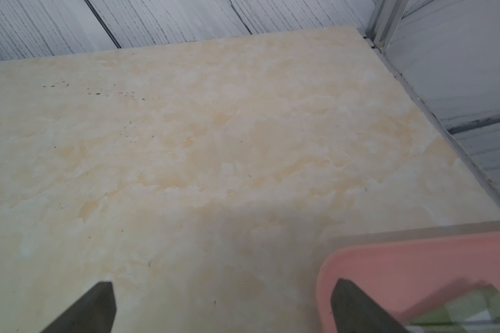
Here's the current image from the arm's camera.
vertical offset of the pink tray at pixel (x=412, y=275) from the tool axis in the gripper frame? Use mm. Move the gripper 56 millimeters down.
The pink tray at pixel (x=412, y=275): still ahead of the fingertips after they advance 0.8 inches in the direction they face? yep
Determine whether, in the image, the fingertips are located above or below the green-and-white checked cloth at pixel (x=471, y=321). The fingertips appear above the green-and-white checked cloth at pixel (x=471, y=321) in the image.
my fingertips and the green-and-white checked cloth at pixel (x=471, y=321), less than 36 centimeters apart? yep
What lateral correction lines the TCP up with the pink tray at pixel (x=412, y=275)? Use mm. Something like 130 millimeters to the right.
